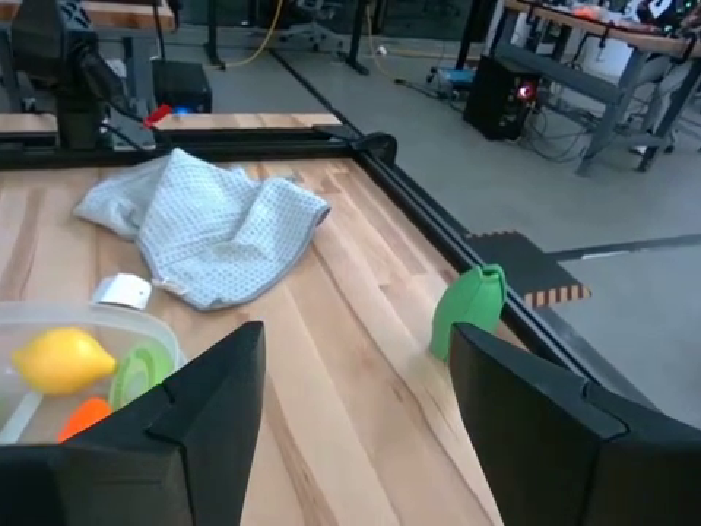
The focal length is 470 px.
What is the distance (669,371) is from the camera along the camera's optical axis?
1.852 metres

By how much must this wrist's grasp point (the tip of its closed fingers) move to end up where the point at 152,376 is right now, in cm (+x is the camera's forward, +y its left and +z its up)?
(18.9, 13.1, -5.4)

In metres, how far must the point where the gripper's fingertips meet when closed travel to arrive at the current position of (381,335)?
0.319

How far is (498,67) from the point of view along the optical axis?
11.302ft

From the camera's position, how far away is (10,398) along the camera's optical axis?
11.61 inches

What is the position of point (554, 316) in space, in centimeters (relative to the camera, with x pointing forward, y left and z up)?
(199.8, -83.0, -21.8)

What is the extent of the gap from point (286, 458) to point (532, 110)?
12.406 ft

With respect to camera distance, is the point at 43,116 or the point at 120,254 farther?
the point at 43,116

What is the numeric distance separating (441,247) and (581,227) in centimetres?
246.4

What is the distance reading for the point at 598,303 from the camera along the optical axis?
213.8 centimetres

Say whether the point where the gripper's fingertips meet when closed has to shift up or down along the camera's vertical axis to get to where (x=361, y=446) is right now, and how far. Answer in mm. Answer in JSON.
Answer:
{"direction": "down", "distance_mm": 109}

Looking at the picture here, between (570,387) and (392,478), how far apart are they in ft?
0.881

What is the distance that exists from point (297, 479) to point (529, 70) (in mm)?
3658

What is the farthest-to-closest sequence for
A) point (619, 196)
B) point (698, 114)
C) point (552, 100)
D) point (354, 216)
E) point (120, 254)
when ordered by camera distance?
1. point (698, 114)
2. point (552, 100)
3. point (619, 196)
4. point (354, 216)
5. point (120, 254)

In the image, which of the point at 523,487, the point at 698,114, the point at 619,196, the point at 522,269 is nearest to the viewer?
the point at 523,487

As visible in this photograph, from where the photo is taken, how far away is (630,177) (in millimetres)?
3442

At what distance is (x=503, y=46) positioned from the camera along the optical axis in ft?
11.756

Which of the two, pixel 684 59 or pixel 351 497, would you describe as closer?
pixel 351 497

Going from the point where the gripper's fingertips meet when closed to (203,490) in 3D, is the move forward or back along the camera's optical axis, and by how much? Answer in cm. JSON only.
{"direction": "back", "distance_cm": 4.6}

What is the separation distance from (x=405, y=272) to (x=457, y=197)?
232.4cm

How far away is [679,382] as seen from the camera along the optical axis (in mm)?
1816

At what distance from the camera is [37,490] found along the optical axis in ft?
0.112

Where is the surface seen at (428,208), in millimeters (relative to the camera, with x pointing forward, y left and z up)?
(606, -97, 69)

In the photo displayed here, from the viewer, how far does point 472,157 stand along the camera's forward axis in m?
3.271

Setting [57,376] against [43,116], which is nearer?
[57,376]

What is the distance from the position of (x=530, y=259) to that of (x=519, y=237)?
19.4 cm

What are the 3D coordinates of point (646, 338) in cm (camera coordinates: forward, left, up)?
(199.5, -119.8, -30.6)
